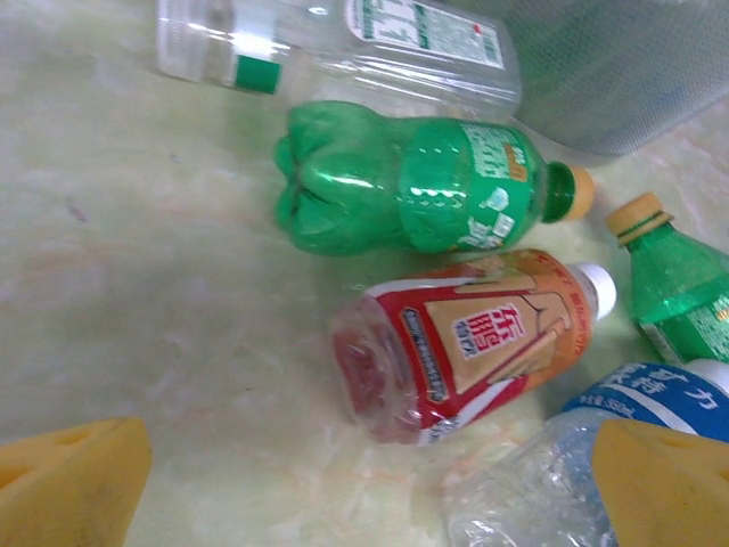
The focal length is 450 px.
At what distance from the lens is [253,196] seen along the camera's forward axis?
20.5 centimetres

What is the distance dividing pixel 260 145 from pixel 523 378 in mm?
157

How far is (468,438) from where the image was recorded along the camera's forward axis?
0.20m

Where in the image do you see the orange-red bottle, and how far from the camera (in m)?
(466, 352), 0.150 m

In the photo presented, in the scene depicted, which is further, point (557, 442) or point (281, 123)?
point (281, 123)

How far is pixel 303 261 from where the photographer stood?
0.665 ft

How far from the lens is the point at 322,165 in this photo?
0.16 meters

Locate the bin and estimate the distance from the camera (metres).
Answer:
(639, 68), 0.223 metres

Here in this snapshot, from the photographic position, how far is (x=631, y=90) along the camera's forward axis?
0.24 metres

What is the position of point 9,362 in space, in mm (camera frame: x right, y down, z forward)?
(-119, 30, 149)

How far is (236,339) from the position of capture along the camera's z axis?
0.588ft

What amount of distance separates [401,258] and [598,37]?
0.14 m

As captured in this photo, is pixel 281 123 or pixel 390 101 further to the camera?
pixel 281 123

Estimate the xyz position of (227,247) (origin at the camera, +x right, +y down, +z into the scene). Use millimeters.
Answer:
(-59, -11, 191)

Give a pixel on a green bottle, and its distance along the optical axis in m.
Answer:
(409, 188), 0.171 m

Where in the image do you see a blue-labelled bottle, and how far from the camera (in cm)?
(639, 400), 18.2 cm

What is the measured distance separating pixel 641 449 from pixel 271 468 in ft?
0.43

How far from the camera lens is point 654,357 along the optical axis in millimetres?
267

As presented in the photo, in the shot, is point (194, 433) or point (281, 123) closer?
point (194, 433)

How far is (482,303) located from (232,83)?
0.14m

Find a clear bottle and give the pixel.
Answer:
[342, 51]

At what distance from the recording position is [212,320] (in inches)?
7.02
